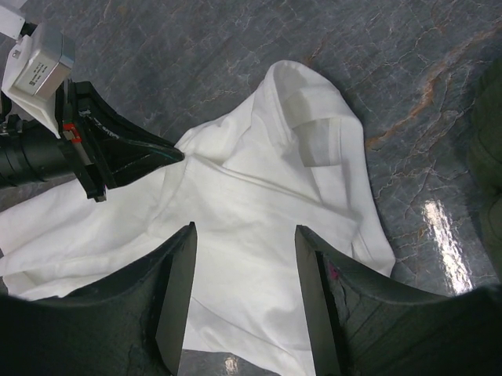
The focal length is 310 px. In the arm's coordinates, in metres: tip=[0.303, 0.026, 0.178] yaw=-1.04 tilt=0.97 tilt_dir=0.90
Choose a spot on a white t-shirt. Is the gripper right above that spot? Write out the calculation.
White t-shirt: pixel (267, 168)
Where the gripper would land: (322, 212)
Gap right in the image ~ -0.050 m
Gap up in the image ~ 0.041 m
Image right, in the arm's axes = (cos(yaw), sin(yaw)) = (cos(-1.04), sin(-1.04)) = (0.506, -0.862)
Image up, in the arm's axes = (-sin(yaw), cos(yaw)) = (0.862, 0.506)
Move = gap right * image right + gap up * image up = -0.050 * (0.506, -0.862) + 0.041 * (0.862, 0.506) = (0.010, 0.064) m
Goal = tip + move = (0.303, 0.026) + (0.010, 0.064) = (0.313, 0.090) m
Distance to move = sqrt(0.010**2 + 0.064**2) = 0.065 m
Lined up (within 0.02 m)? 0.065 >= 0.02, so no
